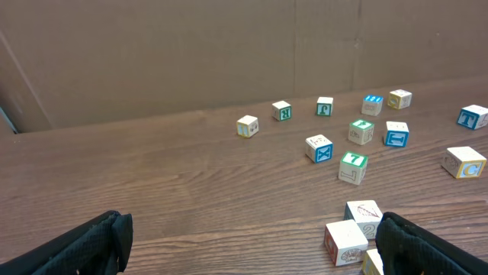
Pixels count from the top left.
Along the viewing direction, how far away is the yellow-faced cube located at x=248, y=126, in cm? It's 46.3 centimeters away.
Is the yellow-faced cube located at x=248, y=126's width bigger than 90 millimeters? No
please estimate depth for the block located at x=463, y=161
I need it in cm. Depth: 31.5 centimeters.
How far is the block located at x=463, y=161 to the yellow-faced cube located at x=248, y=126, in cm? Roughly 31.6 centimeters in a straight line.
